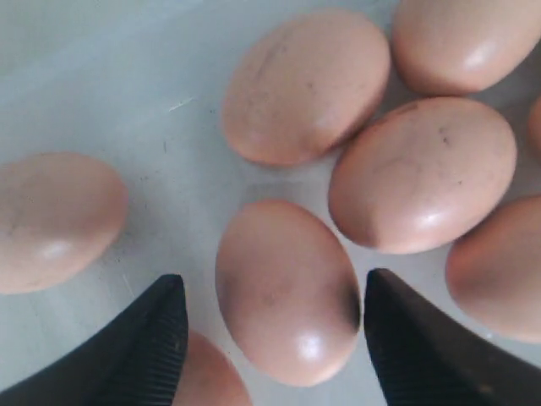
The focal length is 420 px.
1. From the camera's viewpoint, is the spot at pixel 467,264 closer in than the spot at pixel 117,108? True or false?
True
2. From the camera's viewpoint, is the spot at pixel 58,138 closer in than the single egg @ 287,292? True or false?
False
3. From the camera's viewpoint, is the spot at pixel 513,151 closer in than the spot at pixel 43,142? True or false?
True
